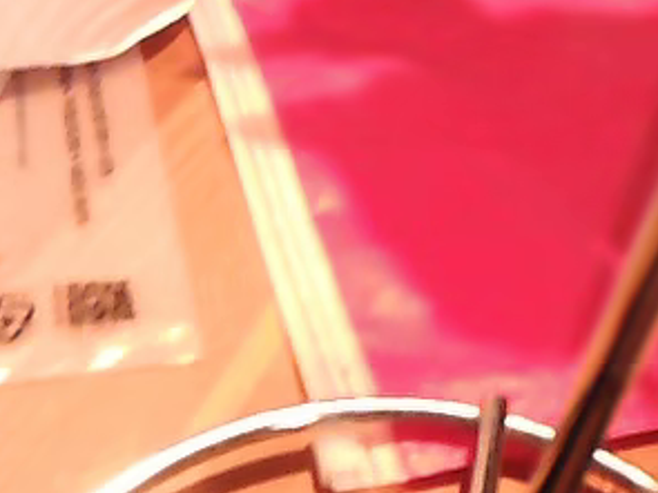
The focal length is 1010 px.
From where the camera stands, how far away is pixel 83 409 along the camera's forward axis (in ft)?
0.597

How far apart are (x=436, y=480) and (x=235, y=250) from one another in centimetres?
6.9

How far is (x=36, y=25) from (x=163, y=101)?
31 millimetres

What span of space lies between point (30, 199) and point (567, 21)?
0.161 meters

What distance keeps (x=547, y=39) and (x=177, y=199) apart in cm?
12.4

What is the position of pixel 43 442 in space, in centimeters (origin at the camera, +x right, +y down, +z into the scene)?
(-4.8, 3.3, 17.6)

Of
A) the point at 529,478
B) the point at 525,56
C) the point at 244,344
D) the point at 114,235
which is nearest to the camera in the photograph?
the point at 529,478

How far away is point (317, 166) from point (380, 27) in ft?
0.216

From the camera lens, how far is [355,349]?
0.638ft

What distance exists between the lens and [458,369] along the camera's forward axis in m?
0.192

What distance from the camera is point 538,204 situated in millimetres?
232

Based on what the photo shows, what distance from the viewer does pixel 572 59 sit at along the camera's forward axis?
0.281 meters

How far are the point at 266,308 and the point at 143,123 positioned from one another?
2.58 inches

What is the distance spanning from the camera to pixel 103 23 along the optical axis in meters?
0.254

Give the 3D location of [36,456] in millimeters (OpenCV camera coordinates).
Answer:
(-48, 35, 174)

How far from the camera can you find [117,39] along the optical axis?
0.258 meters

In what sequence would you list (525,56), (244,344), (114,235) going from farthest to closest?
(525,56), (114,235), (244,344)

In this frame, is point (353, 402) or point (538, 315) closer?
point (353, 402)

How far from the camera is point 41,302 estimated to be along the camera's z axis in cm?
20.0

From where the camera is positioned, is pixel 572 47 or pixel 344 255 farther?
pixel 572 47

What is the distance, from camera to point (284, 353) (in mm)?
194

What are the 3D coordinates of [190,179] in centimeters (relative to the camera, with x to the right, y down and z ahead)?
(-3.0, -1.4, 23.2)

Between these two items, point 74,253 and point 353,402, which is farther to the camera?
point 74,253
